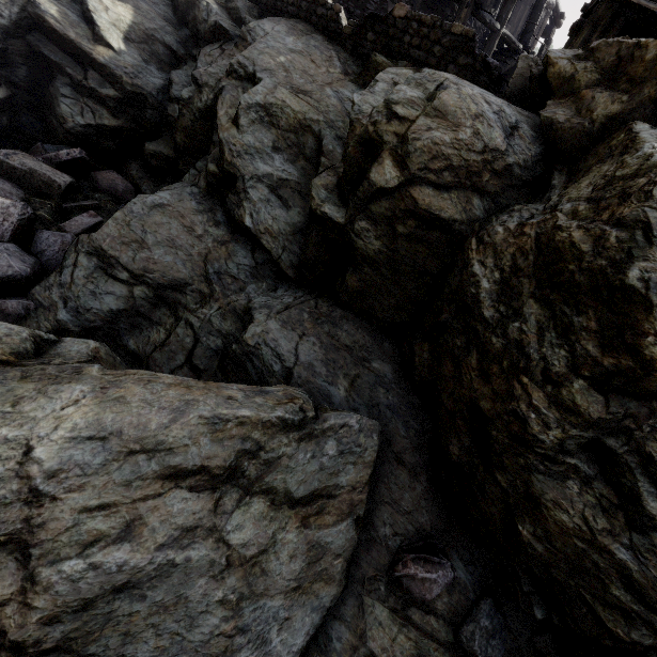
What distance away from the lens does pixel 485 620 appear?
3650 millimetres

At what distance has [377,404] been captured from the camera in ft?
14.9

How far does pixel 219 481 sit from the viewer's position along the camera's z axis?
2.90 metres

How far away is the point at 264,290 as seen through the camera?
18.8ft

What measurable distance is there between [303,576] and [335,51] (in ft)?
30.5

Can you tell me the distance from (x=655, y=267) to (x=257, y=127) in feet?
20.7

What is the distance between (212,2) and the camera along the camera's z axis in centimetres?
850

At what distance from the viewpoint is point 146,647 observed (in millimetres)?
2617

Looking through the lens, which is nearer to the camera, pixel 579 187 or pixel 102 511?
pixel 102 511

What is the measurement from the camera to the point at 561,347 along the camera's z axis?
2.90 metres

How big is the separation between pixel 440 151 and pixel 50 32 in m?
9.21

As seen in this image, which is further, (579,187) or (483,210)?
(483,210)

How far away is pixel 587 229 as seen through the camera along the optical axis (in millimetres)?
2901

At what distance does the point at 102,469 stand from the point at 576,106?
6137 mm

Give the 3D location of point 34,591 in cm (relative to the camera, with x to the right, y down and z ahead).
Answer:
(-194, 173, 227)

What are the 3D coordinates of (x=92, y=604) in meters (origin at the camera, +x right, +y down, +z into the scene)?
(-1.65, 1.92, 2.40)

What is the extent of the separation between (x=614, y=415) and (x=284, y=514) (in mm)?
2948

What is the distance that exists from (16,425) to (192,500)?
4.37 ft

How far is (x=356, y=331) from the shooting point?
502 cm

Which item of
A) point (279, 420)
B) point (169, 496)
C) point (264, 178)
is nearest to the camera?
point (169, 496)

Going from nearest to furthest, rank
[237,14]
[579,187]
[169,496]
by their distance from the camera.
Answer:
[169,496] → [579,187] → [237,14]

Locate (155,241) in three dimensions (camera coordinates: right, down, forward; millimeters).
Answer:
(-2987, -1490, 5923)

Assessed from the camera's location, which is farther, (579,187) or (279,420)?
(579,187)
